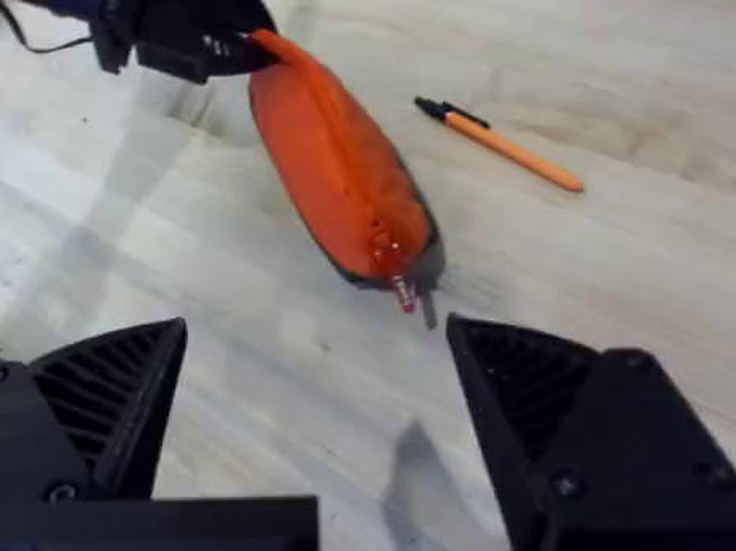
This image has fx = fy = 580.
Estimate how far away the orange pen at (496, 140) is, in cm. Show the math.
Real size ≈ 14.5 cm
Edges: (418, 97), (581, 187)
Size in pixels = √((581 - 418)² + (187 - 97)²) = 186 px
Distance = focal length × real size / size in pixels = 580 × 14.5 / 186 = 45.2 cm
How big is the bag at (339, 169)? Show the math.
Real size ≈ 22.4 cm
Edges: (259, 31), (413, 295)
Size in pixels = √((413 - 259)² + (295 - 31)²) = 306 px
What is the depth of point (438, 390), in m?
0.40
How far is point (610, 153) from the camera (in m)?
0.40
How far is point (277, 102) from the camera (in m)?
0.43
